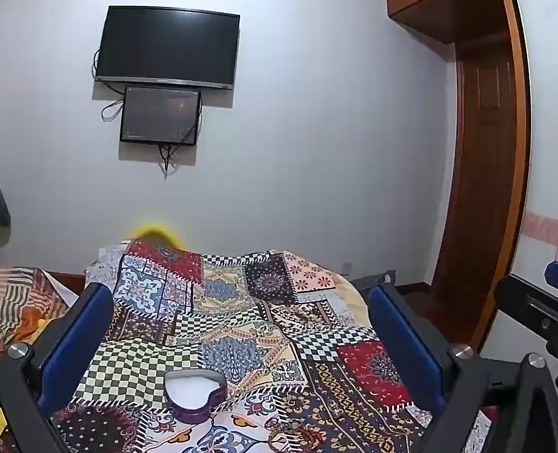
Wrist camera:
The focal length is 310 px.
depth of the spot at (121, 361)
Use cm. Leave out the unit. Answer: 44.1
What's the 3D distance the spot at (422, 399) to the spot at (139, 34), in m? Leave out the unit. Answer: 1.693
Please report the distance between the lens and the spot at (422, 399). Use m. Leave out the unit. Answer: 0.079
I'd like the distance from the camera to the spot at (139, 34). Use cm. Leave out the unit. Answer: 120.9
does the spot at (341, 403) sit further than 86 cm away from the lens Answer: nope
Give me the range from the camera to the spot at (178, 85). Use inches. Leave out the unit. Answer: 53.8
